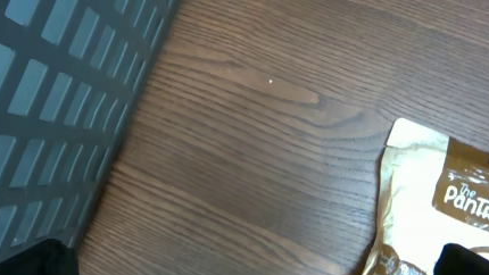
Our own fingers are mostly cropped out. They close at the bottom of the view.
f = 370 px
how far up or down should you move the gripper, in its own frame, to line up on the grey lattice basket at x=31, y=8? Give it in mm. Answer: up 52
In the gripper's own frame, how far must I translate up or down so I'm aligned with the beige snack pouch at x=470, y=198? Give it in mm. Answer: down 92
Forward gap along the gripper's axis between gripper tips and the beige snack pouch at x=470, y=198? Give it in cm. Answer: 15.4
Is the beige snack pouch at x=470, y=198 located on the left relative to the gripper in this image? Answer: no
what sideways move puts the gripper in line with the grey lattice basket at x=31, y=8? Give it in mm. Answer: left 89
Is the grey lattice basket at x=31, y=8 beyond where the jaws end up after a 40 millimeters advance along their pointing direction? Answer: yes
